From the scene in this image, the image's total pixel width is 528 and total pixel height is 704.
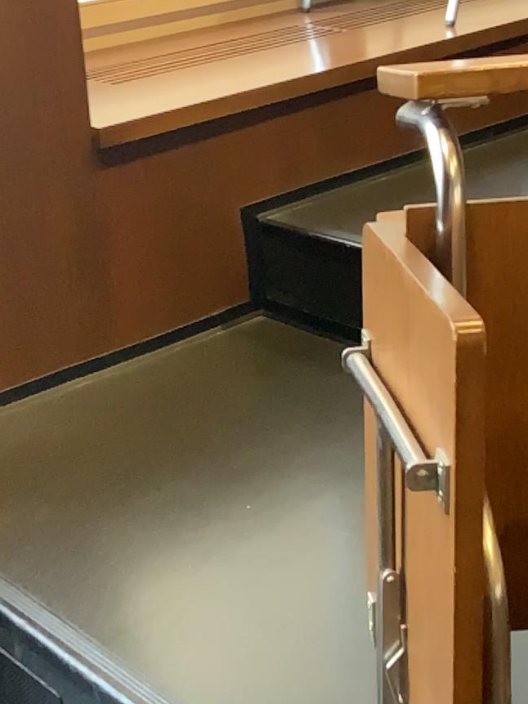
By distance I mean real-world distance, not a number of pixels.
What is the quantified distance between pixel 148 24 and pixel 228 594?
1760mm

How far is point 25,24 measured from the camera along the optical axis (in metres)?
2.20

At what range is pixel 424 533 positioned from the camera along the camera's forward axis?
0.98m

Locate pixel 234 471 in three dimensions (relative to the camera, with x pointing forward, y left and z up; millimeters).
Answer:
(2138, 48, -194)

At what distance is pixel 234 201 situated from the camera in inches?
105

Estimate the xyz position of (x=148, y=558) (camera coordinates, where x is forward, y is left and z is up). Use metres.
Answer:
(1.90, 0.17, -0.30)

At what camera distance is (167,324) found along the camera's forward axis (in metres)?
2.62

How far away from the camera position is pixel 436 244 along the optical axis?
1084 mm

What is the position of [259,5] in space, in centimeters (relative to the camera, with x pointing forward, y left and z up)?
(337, 1, 90)

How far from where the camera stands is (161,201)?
2.52 m

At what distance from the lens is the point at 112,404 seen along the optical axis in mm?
2389

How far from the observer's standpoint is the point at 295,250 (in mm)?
2572

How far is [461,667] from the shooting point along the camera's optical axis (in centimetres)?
101
